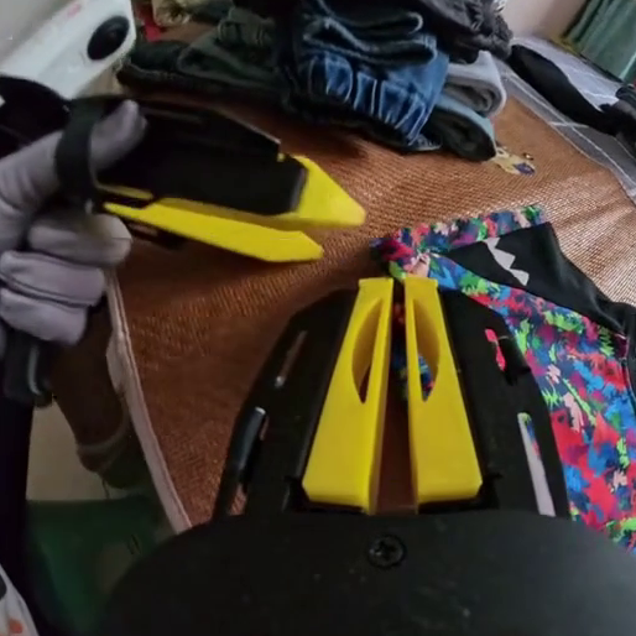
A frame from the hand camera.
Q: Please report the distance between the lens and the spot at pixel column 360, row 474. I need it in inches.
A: Around 2.6 inches.
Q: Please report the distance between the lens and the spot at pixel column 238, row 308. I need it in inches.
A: Around 9.4 inches.
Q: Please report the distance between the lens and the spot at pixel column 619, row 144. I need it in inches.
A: Around 20.0 inches.
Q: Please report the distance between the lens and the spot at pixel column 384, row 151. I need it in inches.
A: Around 13.5 inches.
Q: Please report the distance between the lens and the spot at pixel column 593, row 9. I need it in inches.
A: Around 34.1 inches.
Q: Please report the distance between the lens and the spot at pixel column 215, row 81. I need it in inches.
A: Around 13.1 inches.
